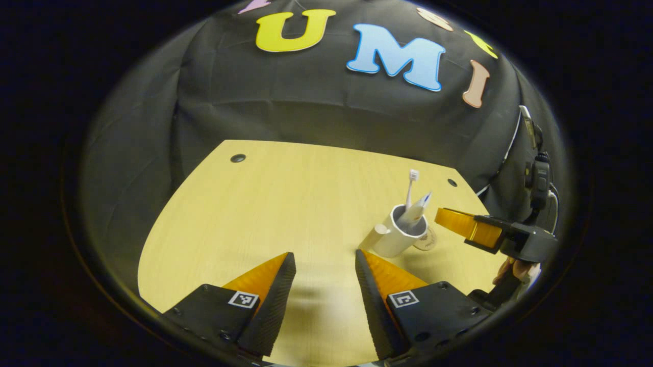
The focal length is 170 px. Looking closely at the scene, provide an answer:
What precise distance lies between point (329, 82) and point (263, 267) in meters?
0.685

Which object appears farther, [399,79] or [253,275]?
[399,79]

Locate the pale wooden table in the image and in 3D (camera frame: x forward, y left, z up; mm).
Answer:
(280, 204), at (388, 113, -48)

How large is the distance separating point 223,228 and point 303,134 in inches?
21.17

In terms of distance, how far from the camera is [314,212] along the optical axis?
384 millimetres

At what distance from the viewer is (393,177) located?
566 mm

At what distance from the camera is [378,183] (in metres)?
0.522

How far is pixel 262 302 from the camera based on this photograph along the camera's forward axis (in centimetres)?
6.7

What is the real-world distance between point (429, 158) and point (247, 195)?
818 millimetres

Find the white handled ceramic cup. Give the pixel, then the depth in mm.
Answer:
(395, 232), 257 mm

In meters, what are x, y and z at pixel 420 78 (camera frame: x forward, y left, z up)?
(0.445, -0.391, 0.513)

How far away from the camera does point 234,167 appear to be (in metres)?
0.476

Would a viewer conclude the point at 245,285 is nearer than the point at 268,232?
Yes

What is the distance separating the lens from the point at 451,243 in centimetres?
33.9

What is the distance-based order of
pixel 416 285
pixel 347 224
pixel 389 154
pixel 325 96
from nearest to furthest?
pixel 416 285
pixel 347 224
pixel 325 96
pixel 389 154

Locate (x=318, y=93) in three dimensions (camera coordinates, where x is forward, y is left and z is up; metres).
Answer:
(0.555, 0.032, 0.425)

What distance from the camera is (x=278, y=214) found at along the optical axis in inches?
14.24

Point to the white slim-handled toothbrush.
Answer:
(413, 175)

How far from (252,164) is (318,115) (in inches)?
13.74

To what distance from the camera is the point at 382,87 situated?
1.700ft
